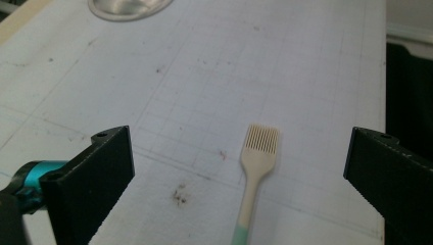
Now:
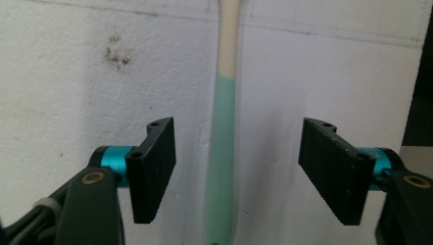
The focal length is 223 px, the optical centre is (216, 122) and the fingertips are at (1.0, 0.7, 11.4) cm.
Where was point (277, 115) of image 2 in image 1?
out of view
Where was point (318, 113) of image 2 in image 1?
out of view
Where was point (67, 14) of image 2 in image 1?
[161, 167]
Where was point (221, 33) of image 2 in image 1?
[244, 198]
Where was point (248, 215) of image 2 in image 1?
out of view
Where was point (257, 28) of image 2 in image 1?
[267, 199]
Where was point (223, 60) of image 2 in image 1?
[242, 215]
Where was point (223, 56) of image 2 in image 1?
[243, 212]
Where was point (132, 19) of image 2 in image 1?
[195, 178]
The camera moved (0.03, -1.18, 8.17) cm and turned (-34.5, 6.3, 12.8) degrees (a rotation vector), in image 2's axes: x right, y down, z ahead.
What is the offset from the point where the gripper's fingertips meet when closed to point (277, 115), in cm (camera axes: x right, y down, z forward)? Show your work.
Match in image 1: out of view, so can't triangulate
Depth by eye ~ 12.8 cm
Right of the camera = (x - centre x) * depth / focal length = (277 - 216) * 12.8 / 223 = 3.5 cm
Down from the camera = (y - centre y) * depth / focal length = (115 - 122) * 12.8 / 223 = -0.4 cm
From the fingertips = (right, down, depth) - fingertips = (3.5, -0.4, 12.8) - (1.0, 0.7, 11.4) = (2.5, -1.1, 1.4) cm
Between the fingers? no
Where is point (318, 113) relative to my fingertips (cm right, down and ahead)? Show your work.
Match in image 1: out of view, so can't triangulate
Depth by eye ~ 12.8 cm
Right of the camera = (x - centre x) * depth / focal length = (318 - 216) * 12.8 / 223 = 5.9 cm
Down from the camera = (y - centre y) * depth / focal length = (113 - 122) * 12.8 / 223 = -0.5 cm
From the fingertips = (right, down, depth) - fingertips = (5.9, -0.5, 12.8) - (1.0, 0.7, 11.4) = (4.9, -1.2, 1.4) cm
Between the fingers? no
